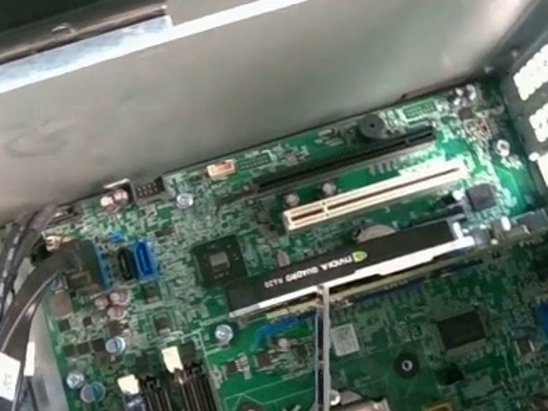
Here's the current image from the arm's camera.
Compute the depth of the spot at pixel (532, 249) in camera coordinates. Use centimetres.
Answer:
around 16.9 cm
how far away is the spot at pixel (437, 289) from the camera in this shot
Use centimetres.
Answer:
around 17.0 cm
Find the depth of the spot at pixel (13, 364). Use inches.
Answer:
around 5.1 in
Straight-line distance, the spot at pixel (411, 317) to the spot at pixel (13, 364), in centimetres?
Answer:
around 11.4 cm
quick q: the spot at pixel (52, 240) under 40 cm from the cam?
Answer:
yes
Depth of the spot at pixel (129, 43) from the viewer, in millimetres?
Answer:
around 97 mm
